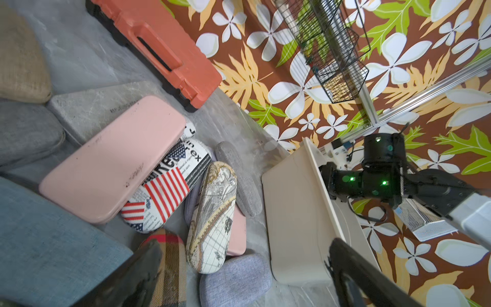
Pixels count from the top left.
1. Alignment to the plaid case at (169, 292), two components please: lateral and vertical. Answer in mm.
left: 83, down: 129
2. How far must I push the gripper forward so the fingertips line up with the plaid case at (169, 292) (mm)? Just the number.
42
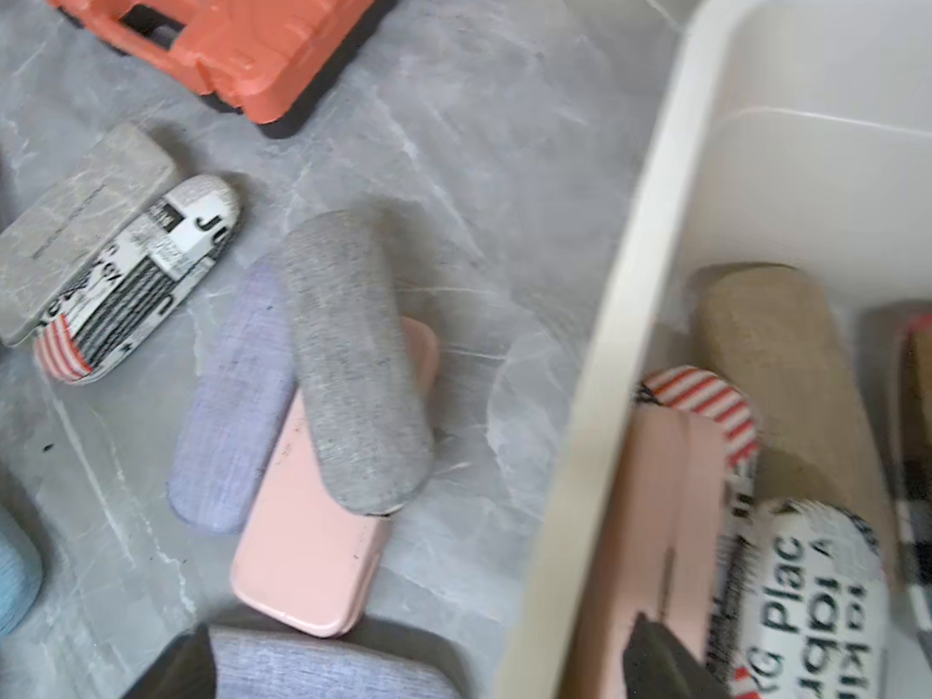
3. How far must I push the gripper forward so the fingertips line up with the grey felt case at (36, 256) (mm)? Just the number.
314
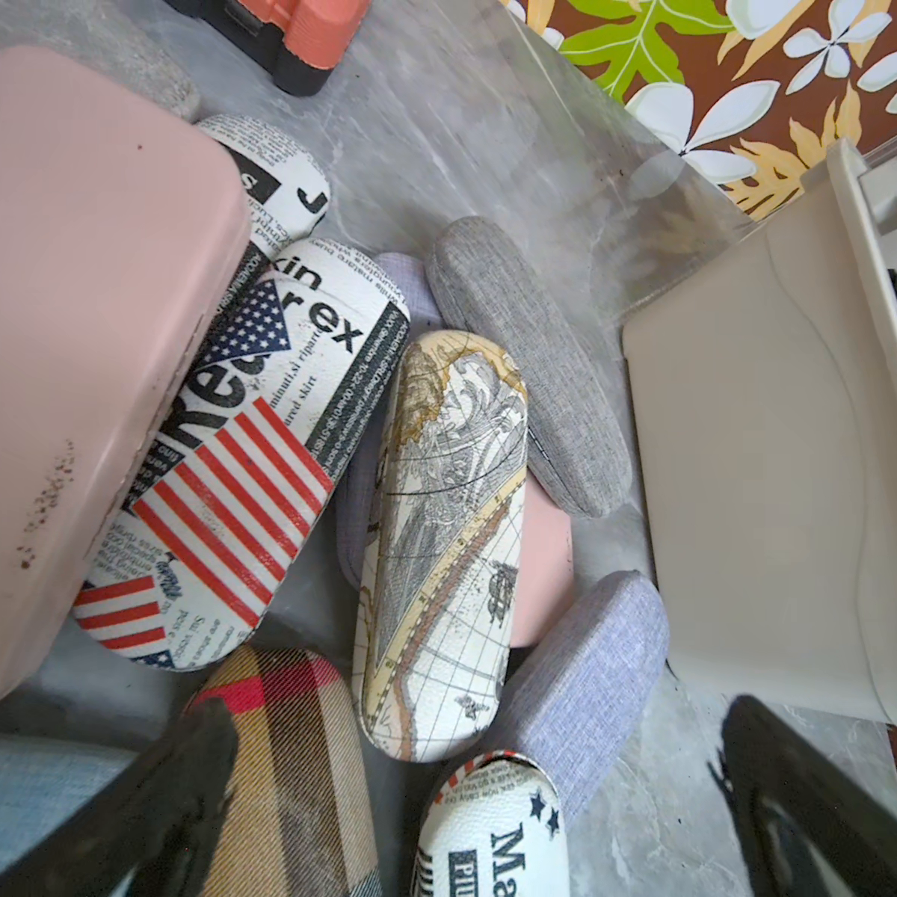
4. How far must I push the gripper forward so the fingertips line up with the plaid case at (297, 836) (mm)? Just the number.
27
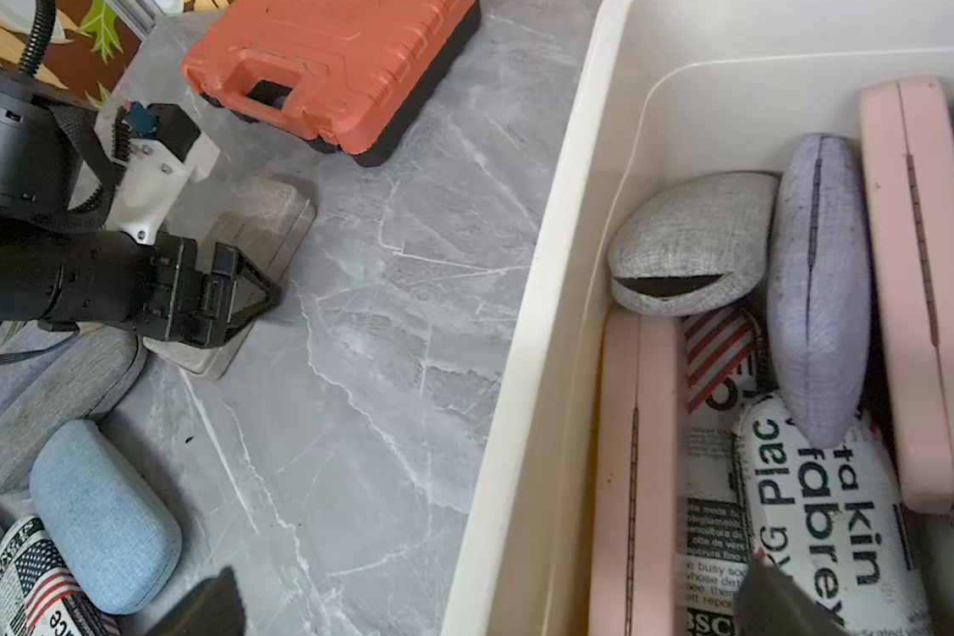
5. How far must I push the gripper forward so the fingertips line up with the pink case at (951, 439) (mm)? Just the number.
84
